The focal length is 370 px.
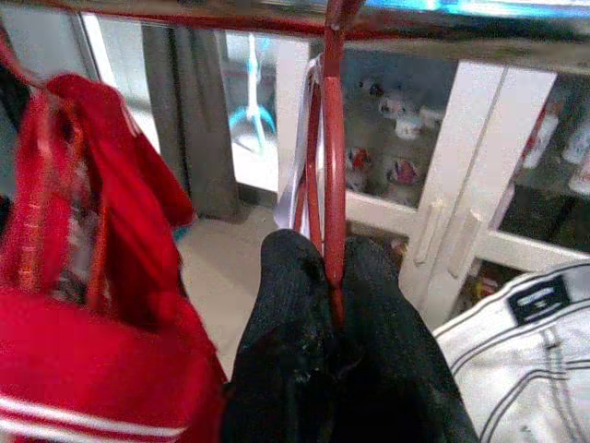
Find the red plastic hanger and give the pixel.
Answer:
[332,185]

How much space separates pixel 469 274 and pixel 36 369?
72.7 centimetres

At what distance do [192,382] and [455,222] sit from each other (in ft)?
1.87

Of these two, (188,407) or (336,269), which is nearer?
(336,269)

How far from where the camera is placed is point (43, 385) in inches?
5.16

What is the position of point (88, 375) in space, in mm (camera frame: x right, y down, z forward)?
(-78, 61, 140)

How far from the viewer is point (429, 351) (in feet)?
0.20

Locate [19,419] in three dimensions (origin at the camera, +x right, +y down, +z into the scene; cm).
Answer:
(-9.5, 7.0, 12.8)

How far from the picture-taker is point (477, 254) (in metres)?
0.67

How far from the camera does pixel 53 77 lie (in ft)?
0.79

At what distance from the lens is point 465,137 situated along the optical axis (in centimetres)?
55.6

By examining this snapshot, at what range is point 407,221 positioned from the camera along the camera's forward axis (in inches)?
27.59

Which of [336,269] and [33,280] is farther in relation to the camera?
[33,280]

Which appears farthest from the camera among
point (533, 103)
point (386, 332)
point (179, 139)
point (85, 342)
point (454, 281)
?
point (179, 139)

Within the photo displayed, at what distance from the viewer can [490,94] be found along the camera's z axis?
51.0 cm

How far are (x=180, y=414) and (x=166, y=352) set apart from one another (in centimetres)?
2.8

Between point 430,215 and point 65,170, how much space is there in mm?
573

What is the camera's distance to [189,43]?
929 millimetres
